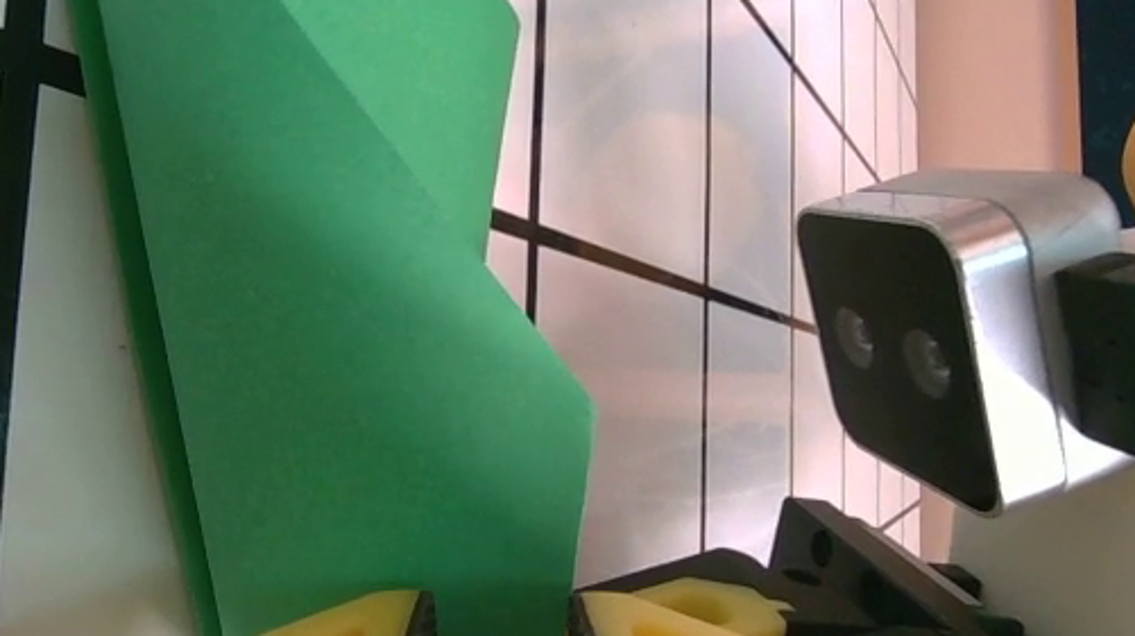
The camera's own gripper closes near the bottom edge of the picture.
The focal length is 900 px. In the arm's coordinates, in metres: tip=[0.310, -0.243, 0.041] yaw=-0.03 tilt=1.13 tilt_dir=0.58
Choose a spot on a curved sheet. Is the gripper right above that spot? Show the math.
Curved sheet: at (336, 324)
Going straight down, the gripper lands at: (503, 632)
Error right in the image ≈ -0.020 m
Error up in the image ≈ 0.031 m
Image right, in the arm's axes = (cos(yaw), sin(yaw)) = (cos(-0.03), sin(-0.03)) = (1.000, -0.030)
Image up, in the arm's axes = (-sin(yaw), cos(yaw)) = (0.030, 1.000)
Move = error right × image right + error up × image up = -0.020 × (1.000, -0.030) + 0.031 × (0.030, 1.000) = (-0.019, 0.032) m
Target = tip + move = (0.310, -0.243) + (-0.019, 0.032) = (0.291, -0.211) m
Distance to move = √((-0.019)² + 0.032²) = 0.037 m
Lined up (within 0.02 m)? 0.037 ≥ 0.02, so no
